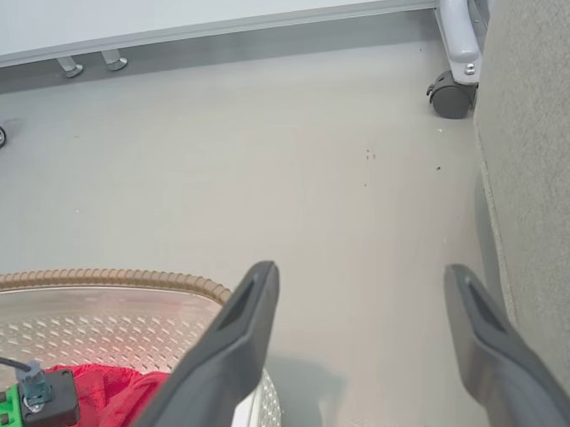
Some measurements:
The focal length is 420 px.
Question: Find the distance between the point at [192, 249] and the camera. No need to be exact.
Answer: I'd say 0.51 metres.

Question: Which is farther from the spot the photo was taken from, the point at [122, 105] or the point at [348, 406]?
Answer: The more distant is the point at [122, 105].

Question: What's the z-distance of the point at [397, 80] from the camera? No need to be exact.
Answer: That's 0.62 metres.

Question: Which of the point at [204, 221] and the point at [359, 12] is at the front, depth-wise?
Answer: The point at [204, 221] is nearer the lens.

